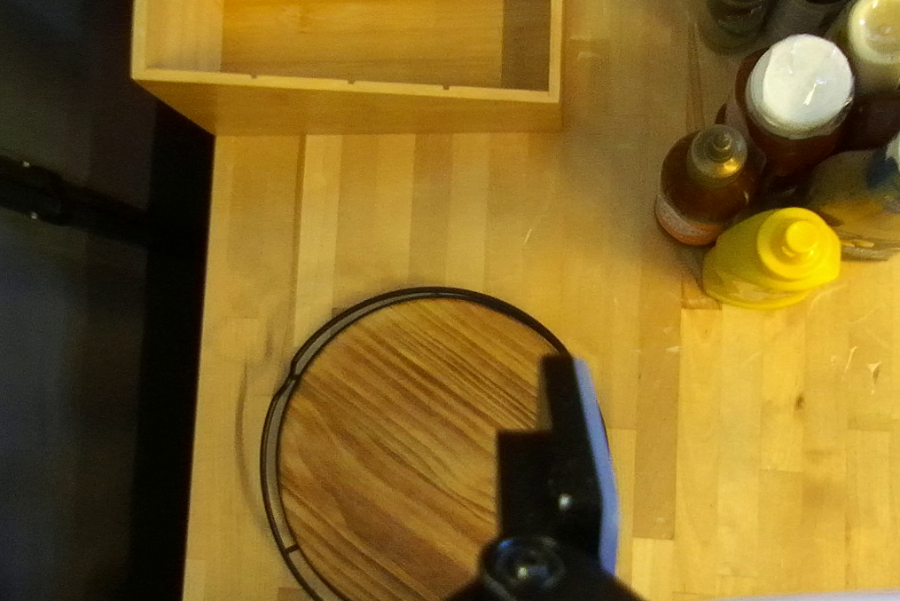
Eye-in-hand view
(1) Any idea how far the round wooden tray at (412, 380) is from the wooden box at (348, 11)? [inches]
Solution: Estimated: 11.2 in.
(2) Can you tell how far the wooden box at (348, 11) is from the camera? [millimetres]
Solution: About 700 mm.
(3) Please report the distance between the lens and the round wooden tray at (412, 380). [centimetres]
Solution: The round wooden tray at (412, 380) sits about 65.4 cm away.
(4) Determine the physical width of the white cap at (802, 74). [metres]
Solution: Looks like 0.053 m.
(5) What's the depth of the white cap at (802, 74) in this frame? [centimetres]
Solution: Approximately 51.1 cm.
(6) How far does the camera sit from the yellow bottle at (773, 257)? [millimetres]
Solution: Somewhere near 517 mm.
